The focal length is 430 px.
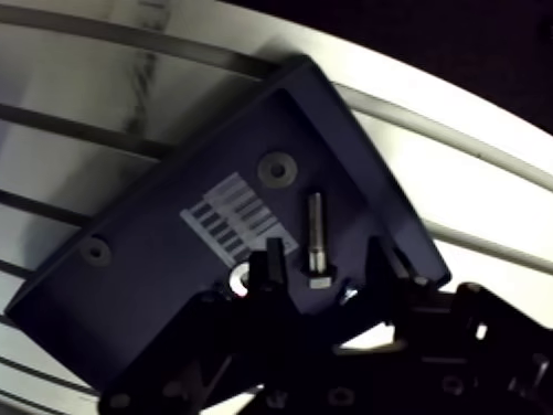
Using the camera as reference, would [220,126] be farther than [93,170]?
No

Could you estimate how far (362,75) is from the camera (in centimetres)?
18.0

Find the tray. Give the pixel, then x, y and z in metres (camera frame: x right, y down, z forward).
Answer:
[151, 276], at (-0.066, 0.037, 0.217)

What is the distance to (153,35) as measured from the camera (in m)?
0.172

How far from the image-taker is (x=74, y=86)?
0.175m

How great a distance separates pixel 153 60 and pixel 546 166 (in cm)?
21.1

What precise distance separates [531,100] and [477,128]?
3.568ft

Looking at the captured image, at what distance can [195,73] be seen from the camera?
177 mm

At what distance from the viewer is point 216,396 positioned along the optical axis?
0.755 ft

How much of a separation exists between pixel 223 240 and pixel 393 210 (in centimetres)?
8.3

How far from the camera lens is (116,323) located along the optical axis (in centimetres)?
23.3

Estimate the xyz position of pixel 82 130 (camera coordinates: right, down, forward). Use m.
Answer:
(-0.095, -0.038, 0.190)

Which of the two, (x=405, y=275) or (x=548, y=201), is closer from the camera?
(x=405, y=275)

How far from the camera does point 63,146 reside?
0.620 feet

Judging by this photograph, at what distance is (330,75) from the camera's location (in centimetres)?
17.9

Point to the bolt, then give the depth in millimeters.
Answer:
[316, 232], 195 millimeters

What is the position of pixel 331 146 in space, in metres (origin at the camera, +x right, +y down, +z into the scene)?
(0.022, -0.024, 0.164)

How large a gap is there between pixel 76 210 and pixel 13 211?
0.137 feet

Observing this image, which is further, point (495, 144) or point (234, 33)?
point (495, 144)
